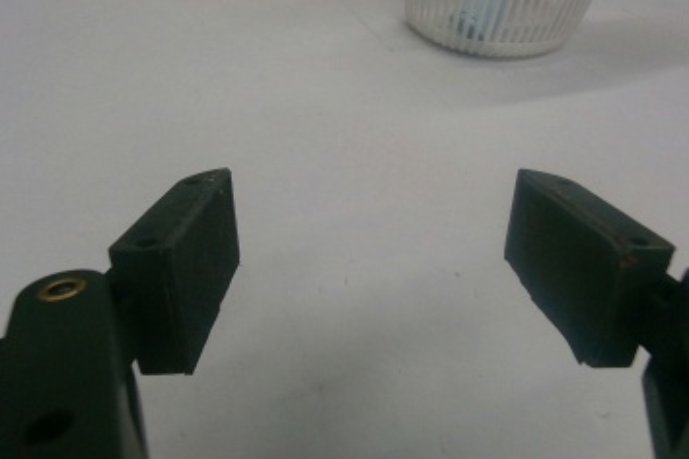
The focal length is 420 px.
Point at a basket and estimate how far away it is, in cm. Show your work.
Position in the image: (499, 22)
Endpoints: (407, 25), (579, 25)
Span in pixels = 579 - 407 = 172 px
Real span ~ 11.6 cm
Distance from the camera = focal length * real span / span in pixels = 420 * 11.6 / 172 = 28.3 cm
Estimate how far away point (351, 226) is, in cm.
17.2
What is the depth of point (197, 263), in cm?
8.4
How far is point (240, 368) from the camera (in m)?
0.129
